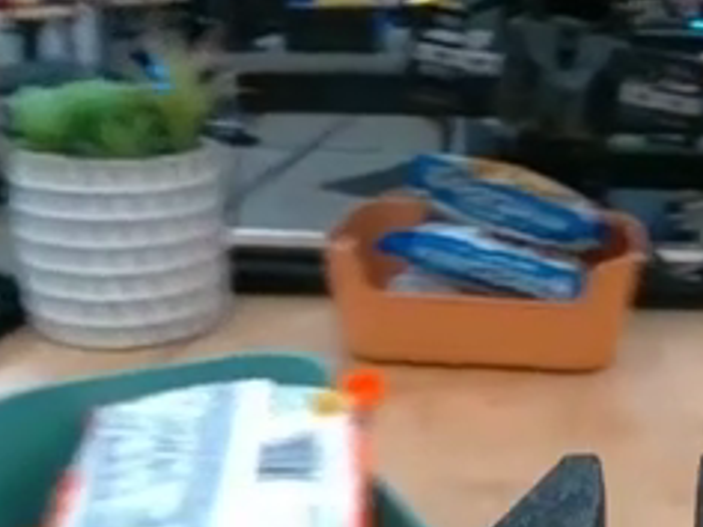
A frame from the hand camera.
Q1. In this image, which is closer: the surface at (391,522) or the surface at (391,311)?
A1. The closer one is the surface at (391,522).

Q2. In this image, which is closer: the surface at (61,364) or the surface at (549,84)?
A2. The closer one is the surface at (549,84).

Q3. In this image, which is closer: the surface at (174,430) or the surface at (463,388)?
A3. The closer one is the surface at (174,430).

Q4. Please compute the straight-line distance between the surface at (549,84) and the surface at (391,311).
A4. Just about 18 cm.

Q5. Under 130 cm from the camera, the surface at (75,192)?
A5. Yes.

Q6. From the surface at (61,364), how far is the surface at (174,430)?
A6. It's about 31 cm.

